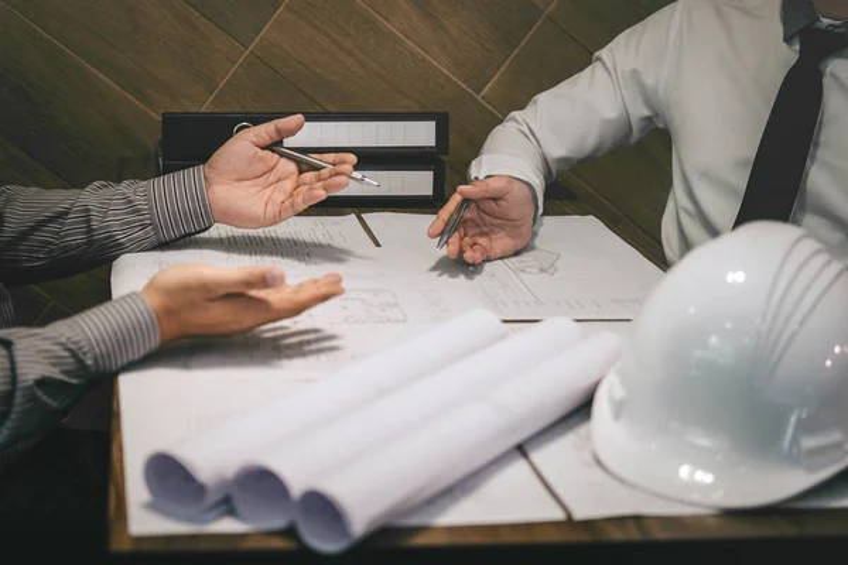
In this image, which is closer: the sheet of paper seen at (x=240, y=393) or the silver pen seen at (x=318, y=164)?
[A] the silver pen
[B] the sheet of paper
[B] the sheet of paper
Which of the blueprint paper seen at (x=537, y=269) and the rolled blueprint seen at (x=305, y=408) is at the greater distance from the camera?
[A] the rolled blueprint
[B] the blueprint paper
[B] the blueprint paper
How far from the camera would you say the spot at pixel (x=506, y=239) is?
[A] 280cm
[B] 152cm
[B] 152cm
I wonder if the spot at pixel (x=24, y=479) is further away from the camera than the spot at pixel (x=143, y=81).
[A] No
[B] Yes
[A] No
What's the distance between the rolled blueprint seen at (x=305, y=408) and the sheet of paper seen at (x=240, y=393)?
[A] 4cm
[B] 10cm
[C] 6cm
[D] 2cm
[B] 10cm
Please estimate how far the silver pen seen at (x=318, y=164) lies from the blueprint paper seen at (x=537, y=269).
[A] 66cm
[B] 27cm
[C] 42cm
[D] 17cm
[B] 27cm
